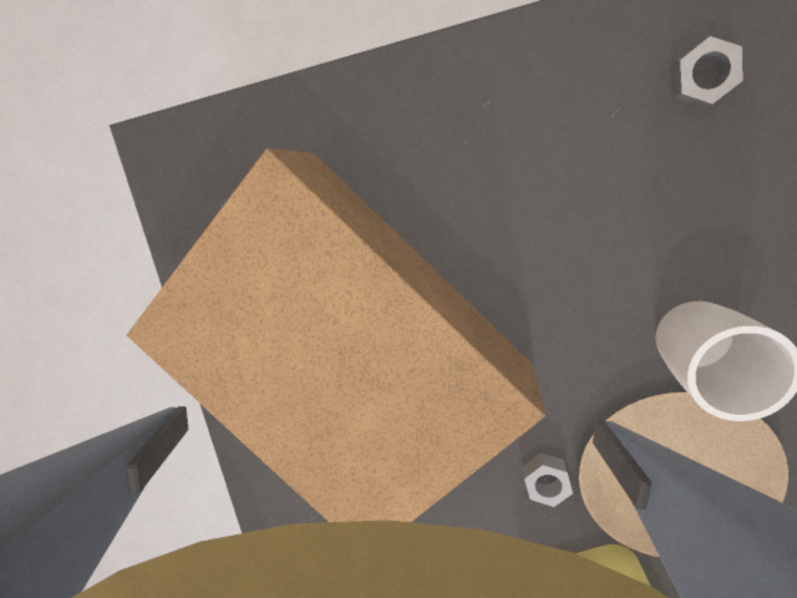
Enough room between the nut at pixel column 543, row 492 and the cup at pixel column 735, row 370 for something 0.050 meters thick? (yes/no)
yes
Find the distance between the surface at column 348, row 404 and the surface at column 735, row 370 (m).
0.254
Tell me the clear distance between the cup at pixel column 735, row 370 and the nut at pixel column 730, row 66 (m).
0.123
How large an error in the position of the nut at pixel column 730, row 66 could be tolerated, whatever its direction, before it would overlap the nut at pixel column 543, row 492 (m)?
0.264
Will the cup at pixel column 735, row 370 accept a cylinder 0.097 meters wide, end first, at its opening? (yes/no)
no
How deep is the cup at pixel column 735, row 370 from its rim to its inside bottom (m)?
0.063
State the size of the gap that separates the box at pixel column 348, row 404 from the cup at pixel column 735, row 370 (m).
0.082
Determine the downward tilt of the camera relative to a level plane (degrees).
72
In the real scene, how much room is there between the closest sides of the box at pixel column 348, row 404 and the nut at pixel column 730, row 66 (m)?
0.184
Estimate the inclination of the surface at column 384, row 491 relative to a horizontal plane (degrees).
0
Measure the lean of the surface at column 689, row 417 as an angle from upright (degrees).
90
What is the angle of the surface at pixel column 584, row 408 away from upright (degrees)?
90
